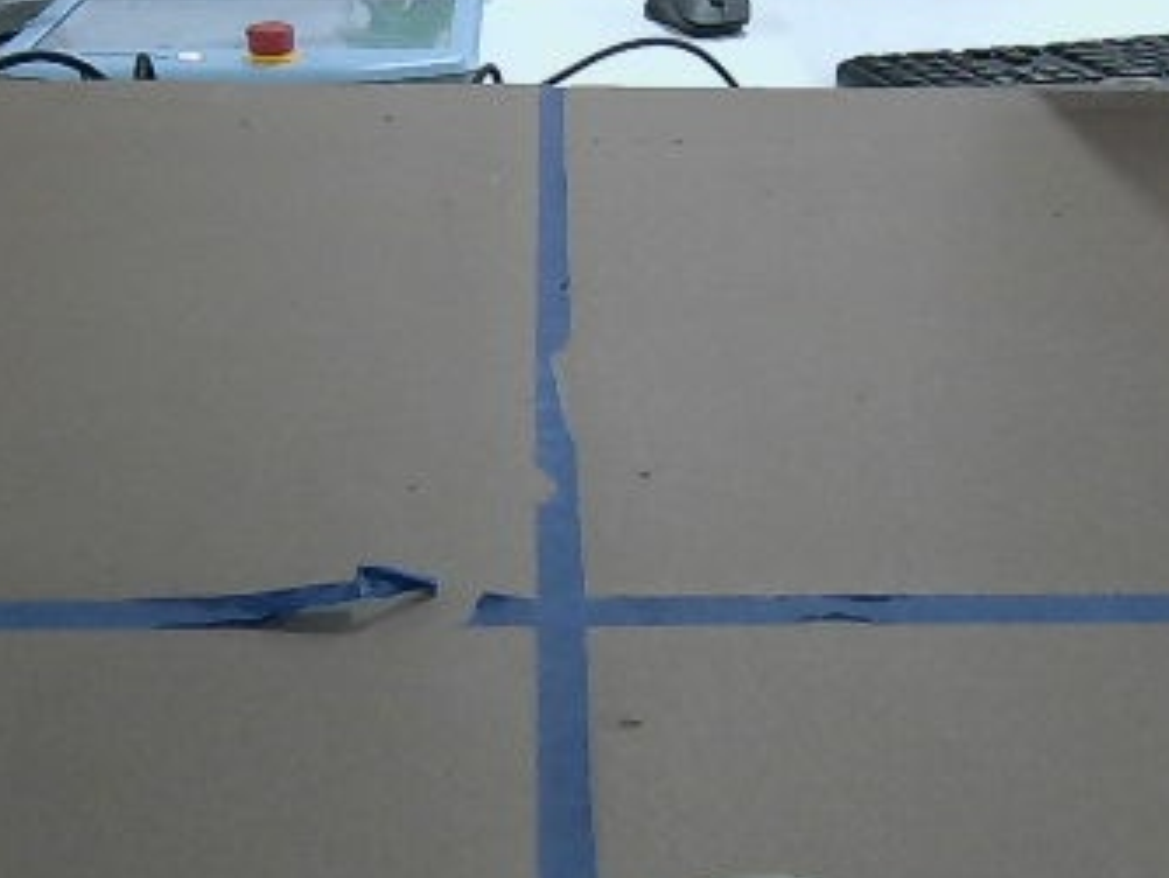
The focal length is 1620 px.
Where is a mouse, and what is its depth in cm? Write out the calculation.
Position in the image: (694, 1)
Edge pixels: (645, 1), (747, 1)
Size in pixels = 747 - 645 = 102 px
Physical size ≈ 7.9 cm
Depth = focal length * physical size / size in pixels = 1620 * 7.9 / 102 = 125.5 cm
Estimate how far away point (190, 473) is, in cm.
38.0
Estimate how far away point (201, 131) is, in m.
0.62
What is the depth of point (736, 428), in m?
0.41
